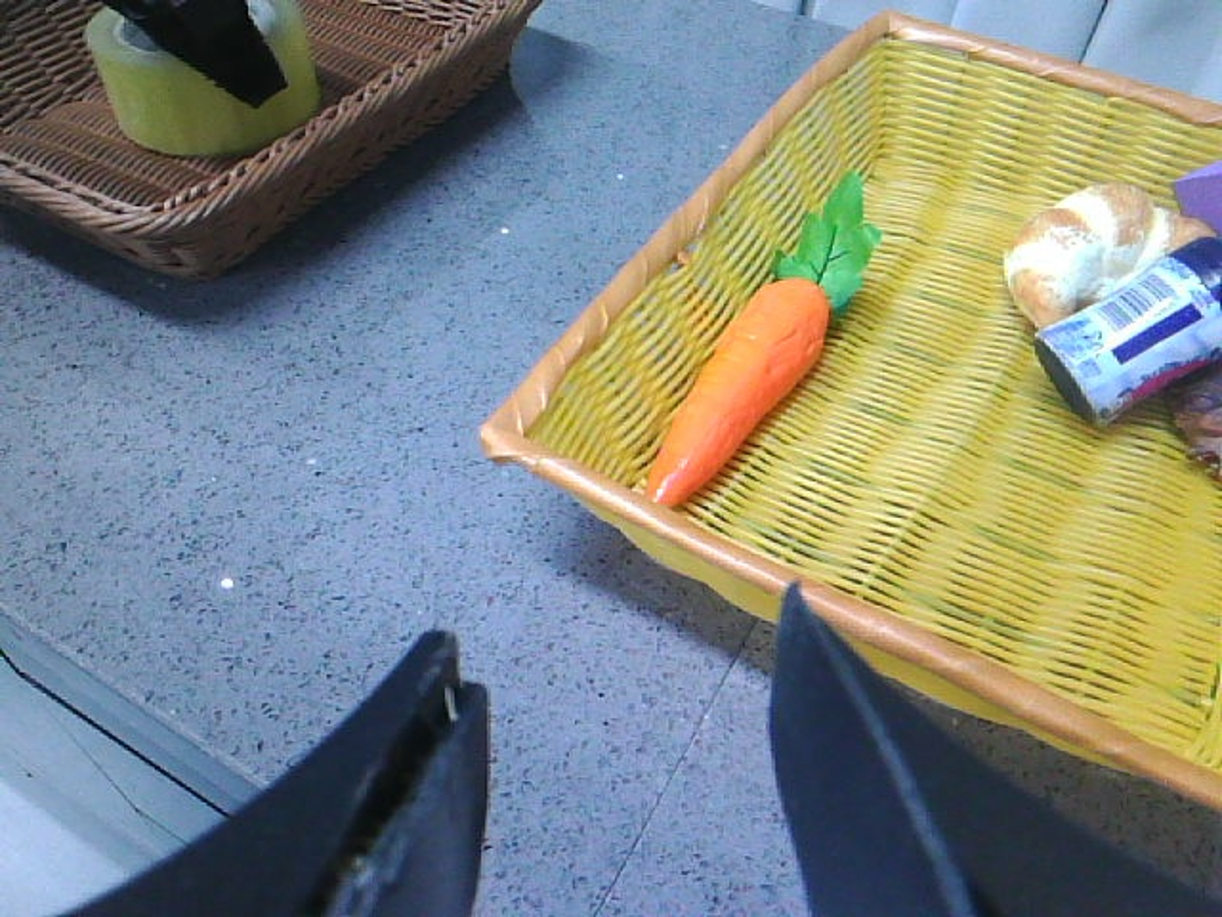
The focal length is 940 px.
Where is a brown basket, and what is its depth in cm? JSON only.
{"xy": [401, 65], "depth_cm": 48.5}
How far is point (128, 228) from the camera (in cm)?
39.2
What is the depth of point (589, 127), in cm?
58.3
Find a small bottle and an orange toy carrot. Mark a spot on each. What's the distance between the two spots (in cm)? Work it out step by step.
Small bottle: pixel (1117, 352), depth ≈ 38.3 cm
Orange toy carrot: pixel (770, 344), depth ≈ 39.1 cm
Offset in the image plane ≈ 13.9 cm
Depth offset = 39.1 - 38.3 = 0.8 cm
Distance = sqrt(offset in the image plane^2 + depth offset^2) = sqrt(13.9^2 + 0.8^2) = 13.9 cm
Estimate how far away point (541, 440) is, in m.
0.318
